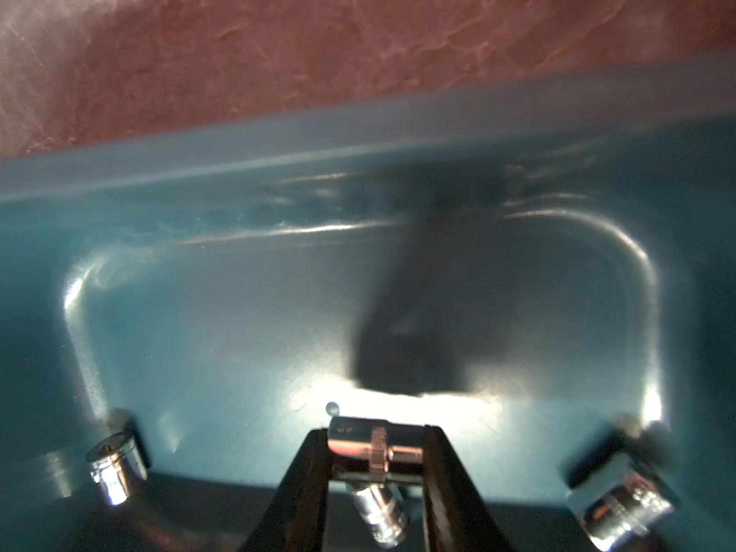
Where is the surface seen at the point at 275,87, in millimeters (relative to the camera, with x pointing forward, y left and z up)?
(99, 30, 56)

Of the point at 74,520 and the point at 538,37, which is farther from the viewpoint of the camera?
the point at 74,520

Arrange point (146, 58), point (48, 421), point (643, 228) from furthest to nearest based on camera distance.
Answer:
1. point (48, 421)
2. point (146, 58)
3. point (643, 228)

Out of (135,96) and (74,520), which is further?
(74,520)

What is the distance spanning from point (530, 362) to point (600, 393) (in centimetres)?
2.4

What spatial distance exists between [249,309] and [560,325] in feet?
0.347

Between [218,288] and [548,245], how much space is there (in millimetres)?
112

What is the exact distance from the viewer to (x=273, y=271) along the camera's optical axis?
11.0 cm

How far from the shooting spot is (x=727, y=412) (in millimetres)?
80

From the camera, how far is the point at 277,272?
0.110 metres

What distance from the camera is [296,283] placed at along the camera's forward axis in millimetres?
109

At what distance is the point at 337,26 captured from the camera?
9.2 centimetres

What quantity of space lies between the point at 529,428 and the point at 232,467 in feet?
0.395

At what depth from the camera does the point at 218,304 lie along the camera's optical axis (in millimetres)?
117

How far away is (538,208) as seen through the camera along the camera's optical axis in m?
0.088

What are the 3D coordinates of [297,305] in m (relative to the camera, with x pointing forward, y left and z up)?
(0.111, 0.025, -0.010)

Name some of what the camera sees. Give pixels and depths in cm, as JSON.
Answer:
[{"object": "socket", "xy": [358, 441], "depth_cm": 8.5}]

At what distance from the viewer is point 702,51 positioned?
0.255 ft
